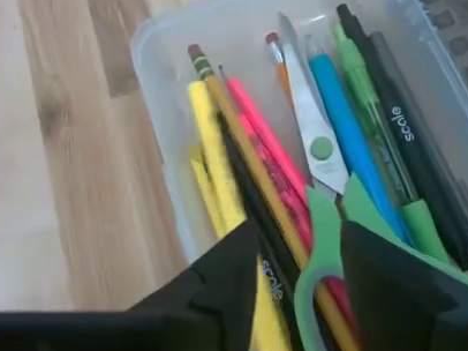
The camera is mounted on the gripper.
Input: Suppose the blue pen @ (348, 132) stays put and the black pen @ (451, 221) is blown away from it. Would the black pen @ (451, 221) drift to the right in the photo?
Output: Yes.
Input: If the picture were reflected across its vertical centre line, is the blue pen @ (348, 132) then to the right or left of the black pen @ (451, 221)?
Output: Right.
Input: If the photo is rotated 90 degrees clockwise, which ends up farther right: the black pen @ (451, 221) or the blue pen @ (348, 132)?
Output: The blue pen.
